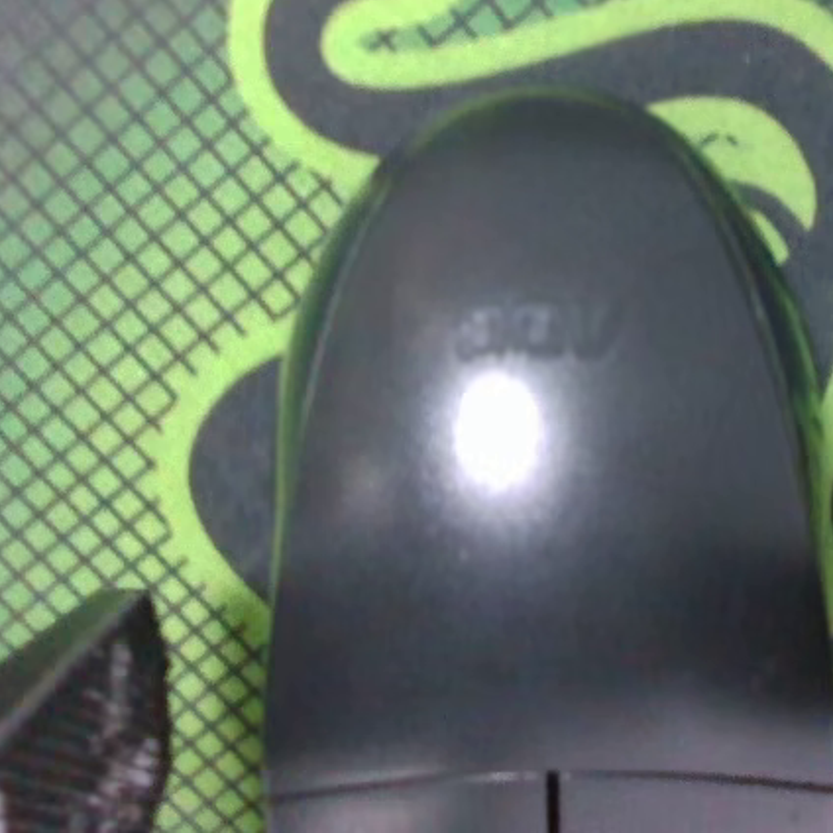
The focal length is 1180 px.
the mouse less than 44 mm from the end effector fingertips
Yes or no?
Yes
